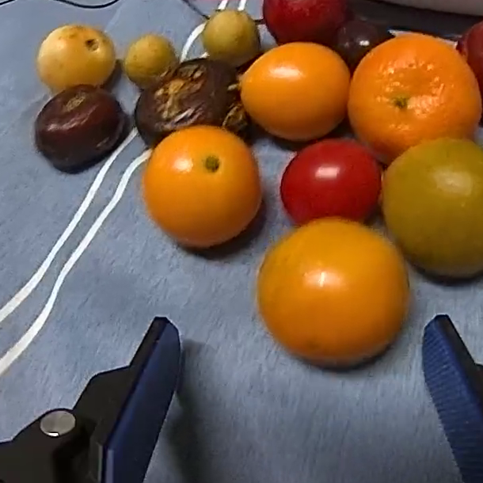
More than 2 centimetres wide: is that true of the orange at x=335, y=280? Reply YES or NO. YES
Tell me the distance from the viewpoint to the tan fruit at x=75, y=55. Write numbers in words. Twenty centimetres
Need depth of the orange at x=335, y=280 from the camera. Write numbers in words. Eleven centimetres
